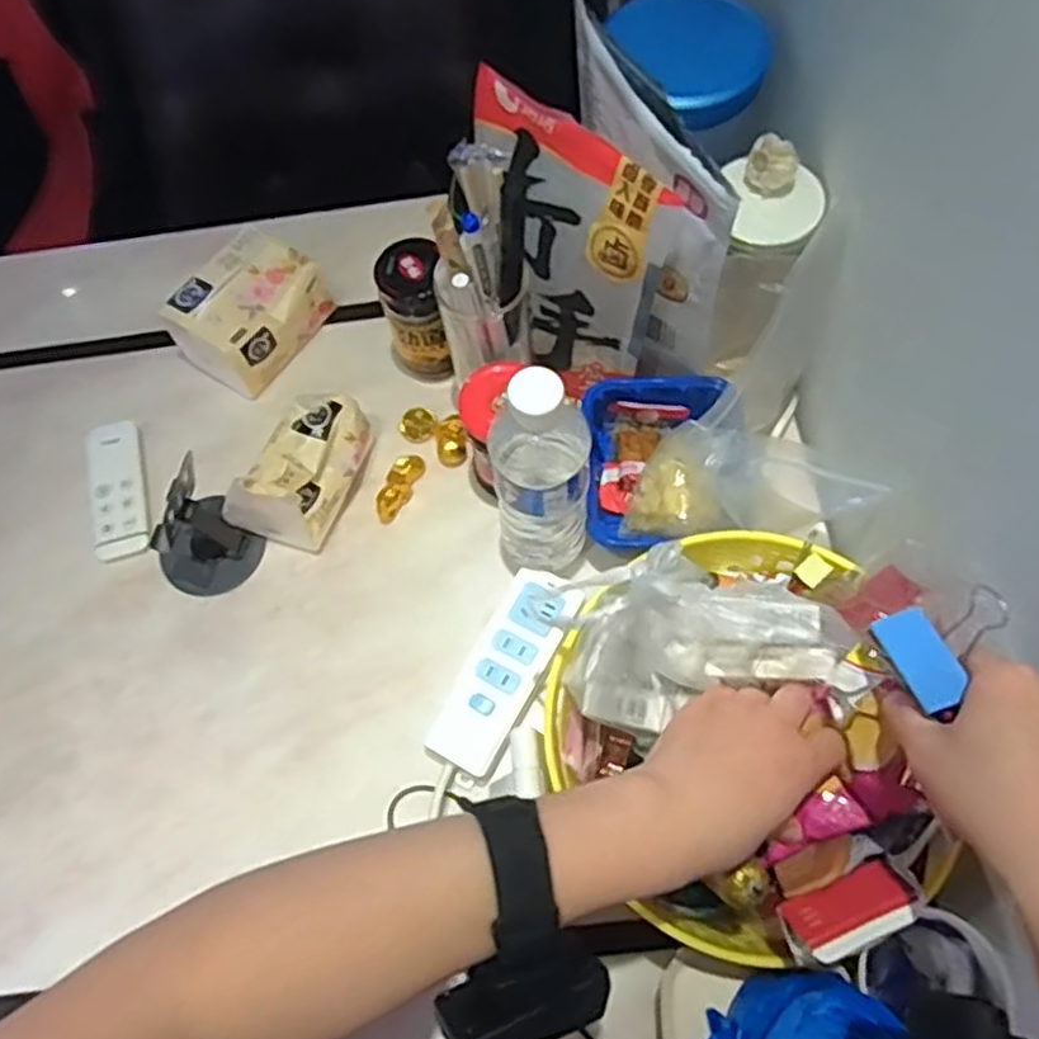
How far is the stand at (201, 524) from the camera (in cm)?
65.0
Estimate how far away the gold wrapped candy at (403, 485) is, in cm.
70.8
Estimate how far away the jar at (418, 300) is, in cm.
71.8
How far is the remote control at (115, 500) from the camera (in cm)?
73.0
